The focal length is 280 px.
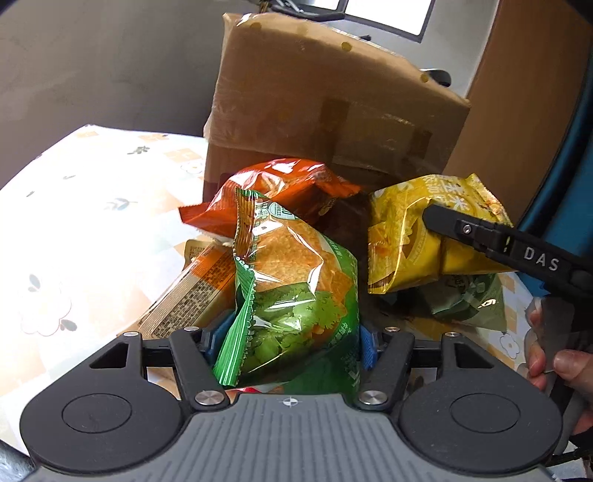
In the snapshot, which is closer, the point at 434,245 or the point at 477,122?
the point at 434,245

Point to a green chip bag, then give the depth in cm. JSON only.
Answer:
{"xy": [297, 296], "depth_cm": 11.2}

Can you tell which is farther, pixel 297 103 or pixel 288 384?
pixel 297 103

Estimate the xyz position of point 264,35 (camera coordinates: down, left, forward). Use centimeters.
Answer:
(-18.0, 2.3, 18.2)

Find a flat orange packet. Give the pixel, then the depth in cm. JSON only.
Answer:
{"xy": [196, 289], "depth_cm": 17.1}

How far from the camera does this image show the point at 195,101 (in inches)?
48.24

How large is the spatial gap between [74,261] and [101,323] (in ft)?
0.264

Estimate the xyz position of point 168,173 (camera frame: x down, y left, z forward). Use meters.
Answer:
(-0.106, 0.176, 0.357)

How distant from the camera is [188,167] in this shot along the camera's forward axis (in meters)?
0.384

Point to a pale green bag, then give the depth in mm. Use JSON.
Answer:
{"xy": [467, 300], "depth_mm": 220}

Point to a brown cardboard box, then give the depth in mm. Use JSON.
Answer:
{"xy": [326, 107], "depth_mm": 232}

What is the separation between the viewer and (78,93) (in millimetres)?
676

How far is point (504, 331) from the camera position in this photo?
0.878 ft

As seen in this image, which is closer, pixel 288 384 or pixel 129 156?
pixel 288 384

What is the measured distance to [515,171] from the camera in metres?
0.527

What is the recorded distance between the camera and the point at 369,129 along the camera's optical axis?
0.816ft

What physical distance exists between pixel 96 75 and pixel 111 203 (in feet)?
2.979

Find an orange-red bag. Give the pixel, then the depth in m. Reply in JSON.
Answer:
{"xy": [274, 189], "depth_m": 0.163}

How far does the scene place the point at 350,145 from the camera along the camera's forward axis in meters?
0.260

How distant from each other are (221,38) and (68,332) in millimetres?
1477

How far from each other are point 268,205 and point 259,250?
0.082ft

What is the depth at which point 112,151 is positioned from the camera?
0.375 m

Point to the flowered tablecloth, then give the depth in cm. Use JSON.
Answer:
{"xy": [93, 222], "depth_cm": 24.6}
